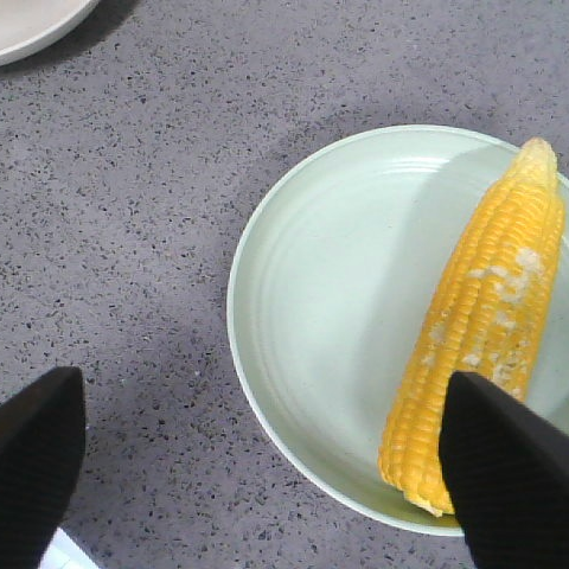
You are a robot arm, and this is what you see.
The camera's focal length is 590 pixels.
**Horizontally, is the corn to the left or right of the gripper in the frame?
A: left
B: right**
B: right

**Would the gripper fingertips undershoot the corn given a forward move of 200 mm?
A: Yes
B: No**
B: No

